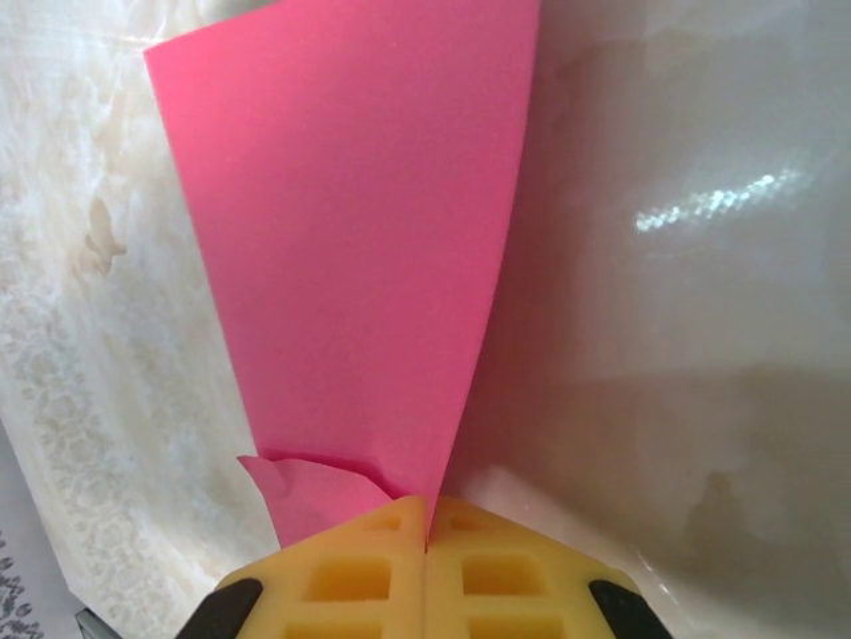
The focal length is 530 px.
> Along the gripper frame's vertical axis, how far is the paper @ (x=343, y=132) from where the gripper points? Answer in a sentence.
The gripper's vertical error to the paper @ (x=343, y=132), expressed in its own frame, is 6.2 centimeters up.
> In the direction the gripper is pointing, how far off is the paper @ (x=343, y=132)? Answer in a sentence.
The axial distance from the jaws to the paper @ (x=343, y=132) is 4.3 centimeters.
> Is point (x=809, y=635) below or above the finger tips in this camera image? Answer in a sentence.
In the camera image, point (x=809, y=635) is below the finger tips.
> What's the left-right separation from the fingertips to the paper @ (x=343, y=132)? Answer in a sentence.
The sideways correction needed to align the end effector with the paper @ (x=343, y=132) is 1.7 centimeters left.
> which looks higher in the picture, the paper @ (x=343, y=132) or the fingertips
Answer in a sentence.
The paper @ (x=343, y=132) is higher in the picture.
